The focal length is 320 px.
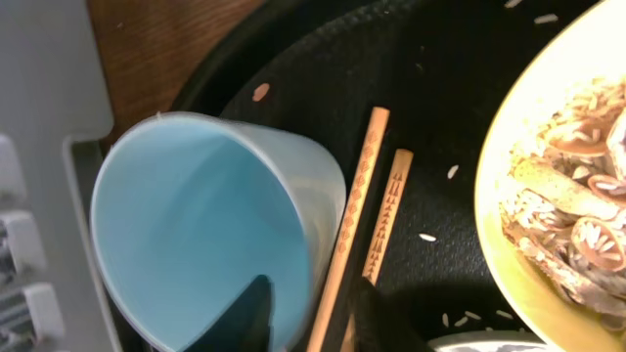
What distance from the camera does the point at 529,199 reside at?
122mm

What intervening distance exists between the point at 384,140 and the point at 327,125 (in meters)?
0.03

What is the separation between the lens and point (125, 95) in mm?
207

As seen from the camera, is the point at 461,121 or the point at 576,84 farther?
the point at 461,121

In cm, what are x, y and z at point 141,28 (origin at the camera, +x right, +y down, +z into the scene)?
(-10.5, -9.1, 19.6)

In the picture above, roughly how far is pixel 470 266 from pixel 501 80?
0.269ft

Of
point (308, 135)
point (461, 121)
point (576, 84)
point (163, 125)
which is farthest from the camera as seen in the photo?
point (308, 135)

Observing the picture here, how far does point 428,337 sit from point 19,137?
23.5 cm

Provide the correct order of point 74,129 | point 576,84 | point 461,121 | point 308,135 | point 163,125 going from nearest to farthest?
point 163,125 → point 576,84 → point 461,121 → point 308,135 → point 74,129

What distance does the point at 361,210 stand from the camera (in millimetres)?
155

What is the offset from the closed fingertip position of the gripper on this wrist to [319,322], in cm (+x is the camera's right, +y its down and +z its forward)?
(0.5, 4.5, 7.8)

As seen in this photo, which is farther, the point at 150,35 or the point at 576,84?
the point at 150,35

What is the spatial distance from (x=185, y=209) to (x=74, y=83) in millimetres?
137

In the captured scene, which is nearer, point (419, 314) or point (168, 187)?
point (168, 187)

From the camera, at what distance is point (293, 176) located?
8.7 centimetres

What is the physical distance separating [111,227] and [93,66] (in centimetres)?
15.4

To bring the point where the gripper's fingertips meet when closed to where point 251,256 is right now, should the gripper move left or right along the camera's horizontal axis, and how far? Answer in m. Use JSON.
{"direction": "left", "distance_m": 0.026}

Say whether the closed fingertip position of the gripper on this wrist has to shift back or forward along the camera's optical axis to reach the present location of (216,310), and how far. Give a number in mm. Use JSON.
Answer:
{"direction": "forward", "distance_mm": 20}

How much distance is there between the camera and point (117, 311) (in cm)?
19.8

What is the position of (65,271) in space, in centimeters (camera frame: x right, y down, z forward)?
(-13.7, 5.4, 17.5)

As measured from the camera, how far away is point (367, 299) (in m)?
0.08

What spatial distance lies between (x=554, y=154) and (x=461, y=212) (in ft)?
0.14

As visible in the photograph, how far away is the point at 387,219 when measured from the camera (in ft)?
0.49

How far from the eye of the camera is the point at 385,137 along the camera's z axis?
149 millimetres

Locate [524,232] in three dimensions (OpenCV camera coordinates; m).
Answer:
(0.082, 0.022, 0.120)

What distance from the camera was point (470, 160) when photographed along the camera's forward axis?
13.8 cm

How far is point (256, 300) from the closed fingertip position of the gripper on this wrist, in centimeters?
2.3
